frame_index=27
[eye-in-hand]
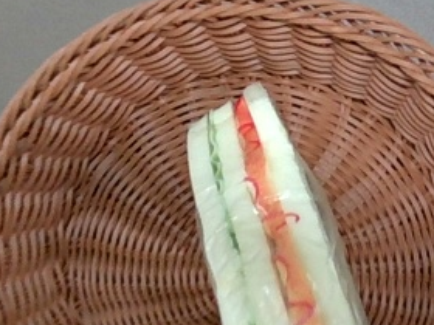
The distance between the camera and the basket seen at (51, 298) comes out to 13.8 in.
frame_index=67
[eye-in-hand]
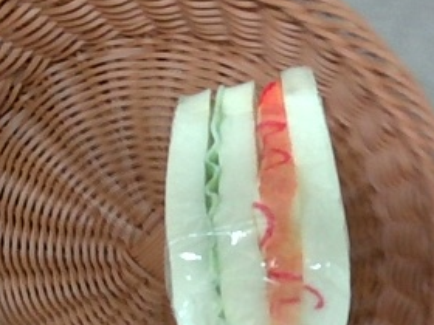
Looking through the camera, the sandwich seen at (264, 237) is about 5.9 in away.
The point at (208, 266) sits 5.8 in from the camera.
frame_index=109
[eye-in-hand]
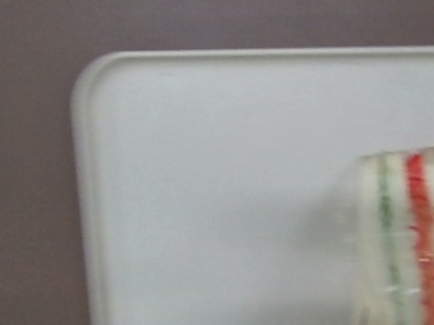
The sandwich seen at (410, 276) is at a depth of 12.3 in.
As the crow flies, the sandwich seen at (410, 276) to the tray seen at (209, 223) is 5.1 in.
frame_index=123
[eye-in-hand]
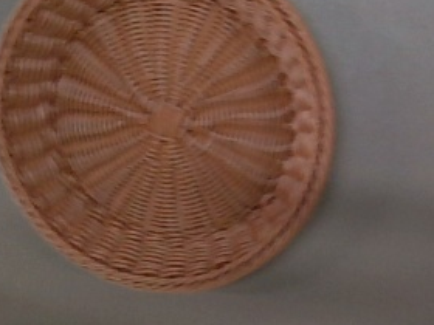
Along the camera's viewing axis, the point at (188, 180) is 22.0 in out.
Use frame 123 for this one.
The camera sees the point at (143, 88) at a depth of 21.9 in.
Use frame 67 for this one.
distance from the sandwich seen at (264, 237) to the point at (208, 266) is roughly 0.6 in
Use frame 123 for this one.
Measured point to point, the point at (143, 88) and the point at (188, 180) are 3.5 in apart.
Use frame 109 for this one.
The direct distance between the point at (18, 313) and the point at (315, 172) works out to 8.7 in.
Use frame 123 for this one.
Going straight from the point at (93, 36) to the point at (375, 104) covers 10.0 in.
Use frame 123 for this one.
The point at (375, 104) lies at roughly 20.7 in from the camera.
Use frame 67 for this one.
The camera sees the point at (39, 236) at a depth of 13.1 in.
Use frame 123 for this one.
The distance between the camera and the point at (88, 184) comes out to 22.9 in.
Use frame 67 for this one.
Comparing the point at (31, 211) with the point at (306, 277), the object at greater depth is the point at (31, 211).
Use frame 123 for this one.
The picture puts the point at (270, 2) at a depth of 18.7 in.
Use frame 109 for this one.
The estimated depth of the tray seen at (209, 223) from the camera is 15.0 in.
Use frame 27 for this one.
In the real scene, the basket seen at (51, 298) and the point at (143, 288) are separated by 2.0 in, point to point.
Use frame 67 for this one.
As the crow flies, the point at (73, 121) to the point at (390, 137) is 6.3 in.
